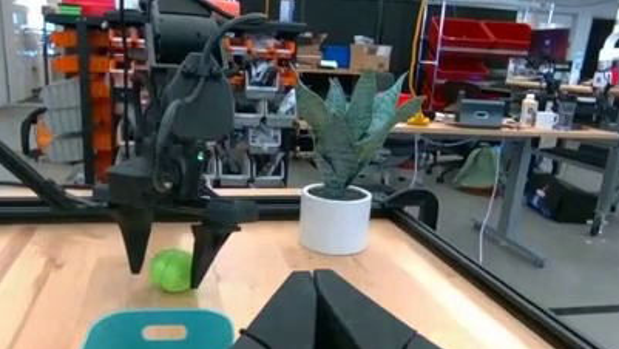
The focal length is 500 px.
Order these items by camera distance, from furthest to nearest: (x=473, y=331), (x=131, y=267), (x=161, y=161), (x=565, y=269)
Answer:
(x=565, y=269) > (x=131, y=267) > (x=473, y=331) > (x=161, y=161)

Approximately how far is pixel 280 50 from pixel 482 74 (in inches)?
90.35

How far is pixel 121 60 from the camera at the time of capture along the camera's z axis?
7.408 ft

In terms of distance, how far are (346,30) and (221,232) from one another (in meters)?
3.625

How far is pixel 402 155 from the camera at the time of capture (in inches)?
139.36

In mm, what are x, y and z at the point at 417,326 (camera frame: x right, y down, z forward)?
(104, 148, 489)

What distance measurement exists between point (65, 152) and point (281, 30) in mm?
1265

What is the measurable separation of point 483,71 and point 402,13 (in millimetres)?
772

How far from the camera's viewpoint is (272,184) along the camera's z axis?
2.225m

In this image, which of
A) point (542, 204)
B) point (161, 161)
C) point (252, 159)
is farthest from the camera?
point (542, 204)

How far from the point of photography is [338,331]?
7.9 cm

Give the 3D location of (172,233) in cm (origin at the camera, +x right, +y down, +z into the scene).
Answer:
(-18.9, 8.1, 66.6)

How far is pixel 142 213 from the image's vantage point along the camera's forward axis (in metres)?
0.521

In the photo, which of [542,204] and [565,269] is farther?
[542,204]

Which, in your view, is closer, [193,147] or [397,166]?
[193,147]

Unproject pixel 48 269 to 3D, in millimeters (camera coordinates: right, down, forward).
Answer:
(-292, 106, 526)

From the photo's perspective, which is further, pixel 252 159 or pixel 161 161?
pixel 252 159

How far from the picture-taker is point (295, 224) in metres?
0.756

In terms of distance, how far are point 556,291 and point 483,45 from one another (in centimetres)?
206.8

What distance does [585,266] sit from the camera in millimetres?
2923

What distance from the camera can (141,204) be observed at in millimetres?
469

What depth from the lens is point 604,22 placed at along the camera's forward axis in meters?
4.669

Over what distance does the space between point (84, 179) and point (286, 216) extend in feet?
6.260
